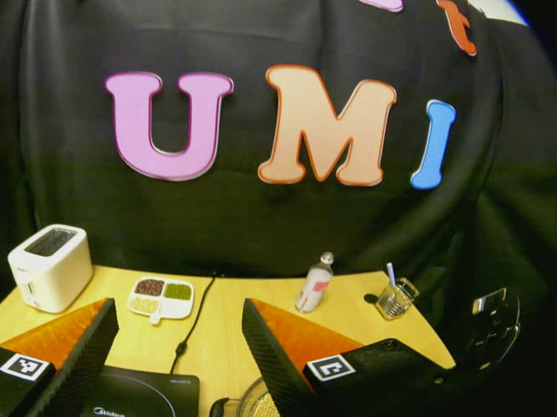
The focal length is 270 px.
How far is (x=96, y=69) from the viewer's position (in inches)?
17.50

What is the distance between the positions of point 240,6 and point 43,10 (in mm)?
579

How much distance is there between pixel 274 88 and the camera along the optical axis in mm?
557

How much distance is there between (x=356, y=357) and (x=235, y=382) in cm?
42.8

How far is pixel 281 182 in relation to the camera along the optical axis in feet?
2.10

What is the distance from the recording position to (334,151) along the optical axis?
636 millimetres

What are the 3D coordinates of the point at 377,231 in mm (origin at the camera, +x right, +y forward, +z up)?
(330, 838, -88)

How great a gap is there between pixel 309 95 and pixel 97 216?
63.5 cm

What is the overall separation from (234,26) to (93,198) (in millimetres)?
613

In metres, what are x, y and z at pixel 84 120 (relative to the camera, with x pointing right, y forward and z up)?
(-0.452, 0.482, 0.244)

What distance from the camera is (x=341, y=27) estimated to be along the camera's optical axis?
0.53m

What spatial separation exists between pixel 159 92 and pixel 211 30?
218mm

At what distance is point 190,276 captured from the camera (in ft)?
2.31

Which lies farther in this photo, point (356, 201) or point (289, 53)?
point (356, 201)

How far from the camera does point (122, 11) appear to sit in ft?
1.33

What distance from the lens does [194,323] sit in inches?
19.93

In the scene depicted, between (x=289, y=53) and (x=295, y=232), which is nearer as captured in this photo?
(x=289, y=53)

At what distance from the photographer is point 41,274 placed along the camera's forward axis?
338 mm

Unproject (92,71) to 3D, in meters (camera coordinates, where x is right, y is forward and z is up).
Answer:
(-0.418, 0.442, 0.382)

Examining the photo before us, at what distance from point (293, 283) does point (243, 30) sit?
2.489ft
